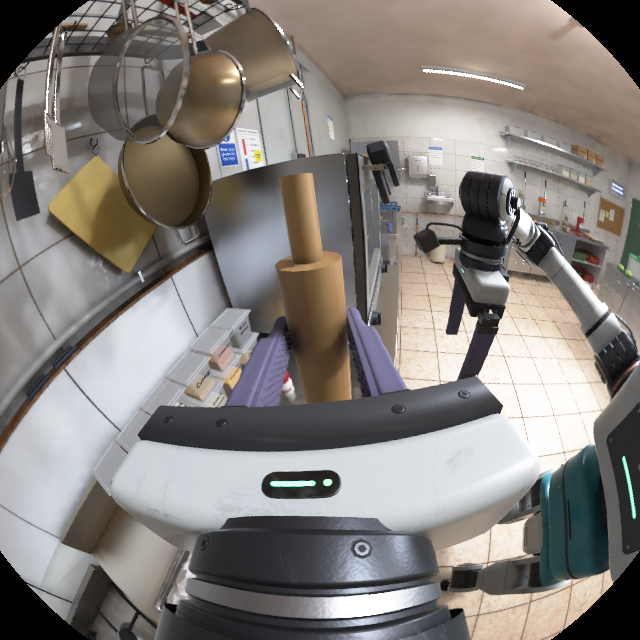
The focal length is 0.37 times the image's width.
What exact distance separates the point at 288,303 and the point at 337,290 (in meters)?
0.035

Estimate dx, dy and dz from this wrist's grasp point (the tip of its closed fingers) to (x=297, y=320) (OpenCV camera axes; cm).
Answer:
(-1.4, -0.4, -4.2)

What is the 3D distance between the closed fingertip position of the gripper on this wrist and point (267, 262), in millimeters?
528

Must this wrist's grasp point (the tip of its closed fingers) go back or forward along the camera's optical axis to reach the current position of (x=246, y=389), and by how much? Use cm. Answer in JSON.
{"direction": "back", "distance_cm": 10.2}

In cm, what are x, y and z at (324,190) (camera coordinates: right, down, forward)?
(1.1, -31.1, 51.4)

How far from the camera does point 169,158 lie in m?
0.379

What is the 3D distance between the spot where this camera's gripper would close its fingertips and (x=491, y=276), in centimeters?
21.7

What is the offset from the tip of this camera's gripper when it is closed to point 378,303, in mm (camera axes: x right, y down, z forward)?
(246, -73, 763)

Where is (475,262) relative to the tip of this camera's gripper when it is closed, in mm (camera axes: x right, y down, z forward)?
(194, -76, 37)

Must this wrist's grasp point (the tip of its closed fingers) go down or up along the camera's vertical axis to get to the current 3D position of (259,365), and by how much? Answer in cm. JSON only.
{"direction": "down", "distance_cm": 2.1}

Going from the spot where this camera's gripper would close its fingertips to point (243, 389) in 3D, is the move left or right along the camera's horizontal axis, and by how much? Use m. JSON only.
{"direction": "left", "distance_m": 0.035}

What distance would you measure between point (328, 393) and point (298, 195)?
158mm

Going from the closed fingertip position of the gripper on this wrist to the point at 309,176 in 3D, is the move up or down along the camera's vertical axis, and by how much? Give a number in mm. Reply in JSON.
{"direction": "up", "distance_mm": 94}

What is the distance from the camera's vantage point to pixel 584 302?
24.6cm

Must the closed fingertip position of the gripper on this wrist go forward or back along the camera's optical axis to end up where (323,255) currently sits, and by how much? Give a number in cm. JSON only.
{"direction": "back", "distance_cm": 3.8}

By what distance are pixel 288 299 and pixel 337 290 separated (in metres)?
0.034

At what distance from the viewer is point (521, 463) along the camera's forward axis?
3.6 centimetres

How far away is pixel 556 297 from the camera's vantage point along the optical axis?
222.8 cm

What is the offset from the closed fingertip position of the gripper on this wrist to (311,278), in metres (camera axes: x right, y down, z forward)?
(-0.004, -0.030, -0.061)

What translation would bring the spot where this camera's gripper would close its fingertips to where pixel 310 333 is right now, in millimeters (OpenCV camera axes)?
(-5, 5, -39)
